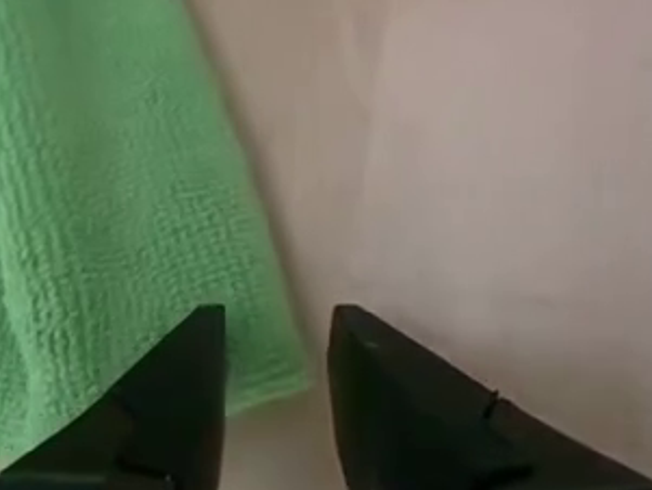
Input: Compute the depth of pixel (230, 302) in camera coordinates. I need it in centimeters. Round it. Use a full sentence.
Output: The range from the camera to pixel (230, 302) is 12 centimeters.
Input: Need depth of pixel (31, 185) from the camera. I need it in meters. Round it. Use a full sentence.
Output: Pixel (31, 185) sits 0.13 meters from the camera.
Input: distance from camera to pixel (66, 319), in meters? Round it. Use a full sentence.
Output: The estimated depth of pixel (66, 319) from the camera is 0.12 meters.
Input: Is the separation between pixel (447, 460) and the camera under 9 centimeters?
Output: Yes.
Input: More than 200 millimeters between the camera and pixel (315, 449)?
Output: No.
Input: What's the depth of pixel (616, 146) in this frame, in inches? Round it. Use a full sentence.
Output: The distance between the lens and pixel (616, 146) is 4 inches.
